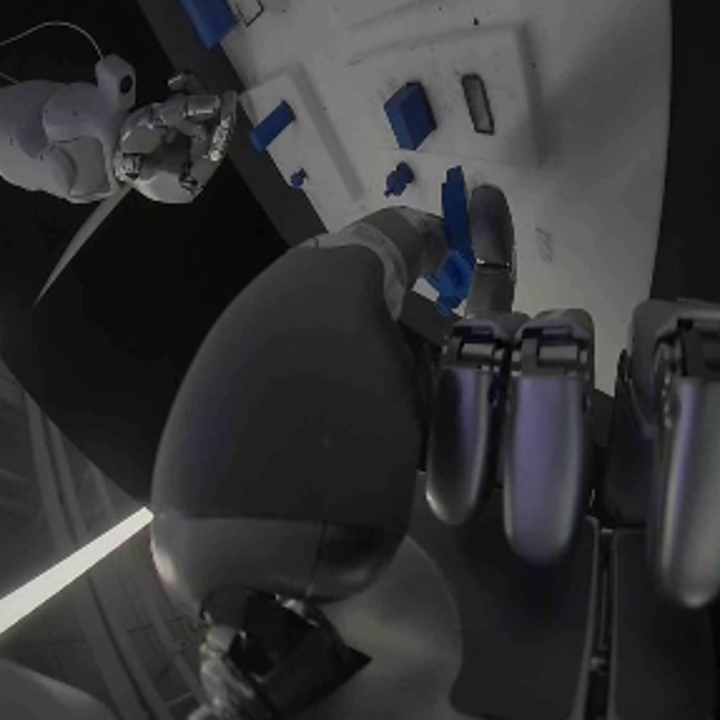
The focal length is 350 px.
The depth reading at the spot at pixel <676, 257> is 3.7 inches.
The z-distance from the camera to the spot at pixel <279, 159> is 12.9 inches.
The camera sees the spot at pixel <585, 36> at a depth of 2.7 inches.
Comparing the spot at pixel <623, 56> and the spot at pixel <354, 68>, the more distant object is the spot at pixel <354, 68>.
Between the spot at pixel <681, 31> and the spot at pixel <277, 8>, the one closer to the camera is the spot at pixel <681, 31>.
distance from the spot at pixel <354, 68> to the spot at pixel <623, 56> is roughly 5.2 inches
